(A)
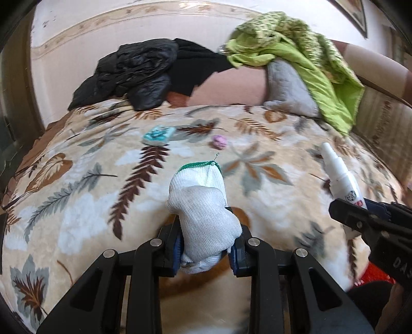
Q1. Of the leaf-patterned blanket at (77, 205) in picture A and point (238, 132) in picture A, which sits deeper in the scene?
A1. point (238, 132) in picture A

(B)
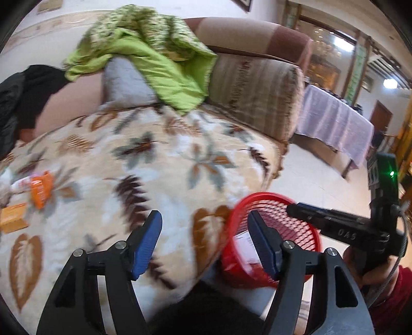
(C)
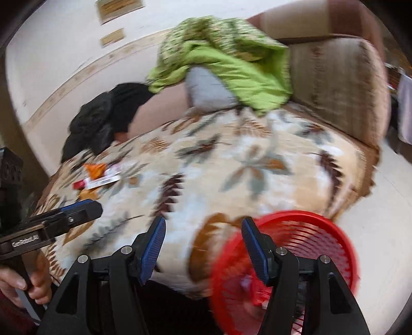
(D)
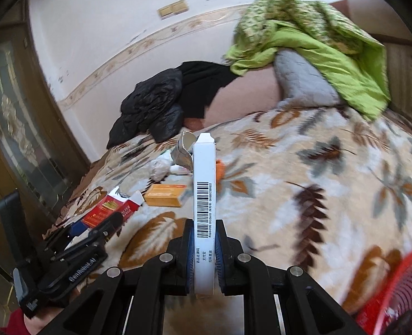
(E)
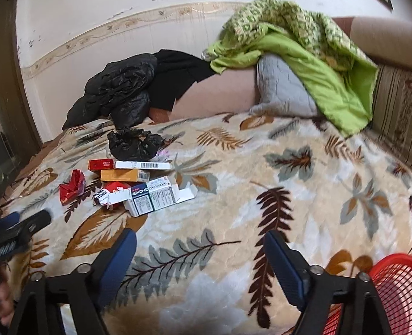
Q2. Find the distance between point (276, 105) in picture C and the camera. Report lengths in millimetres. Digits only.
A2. 546

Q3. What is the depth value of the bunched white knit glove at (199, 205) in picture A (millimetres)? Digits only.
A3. 83

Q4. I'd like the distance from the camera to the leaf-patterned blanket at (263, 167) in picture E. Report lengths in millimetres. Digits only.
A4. 371

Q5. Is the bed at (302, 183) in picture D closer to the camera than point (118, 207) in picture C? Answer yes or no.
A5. Yes.

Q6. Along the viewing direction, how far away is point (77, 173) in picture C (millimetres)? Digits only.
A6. 604

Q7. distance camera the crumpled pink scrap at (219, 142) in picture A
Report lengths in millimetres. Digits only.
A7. 327

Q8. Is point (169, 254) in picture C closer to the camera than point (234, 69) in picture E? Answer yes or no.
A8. Yes.

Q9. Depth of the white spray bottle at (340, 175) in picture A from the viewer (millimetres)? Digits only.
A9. 104

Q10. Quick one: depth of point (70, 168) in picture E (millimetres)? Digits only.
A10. 458

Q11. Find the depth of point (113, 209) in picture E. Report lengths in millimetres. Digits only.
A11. 302

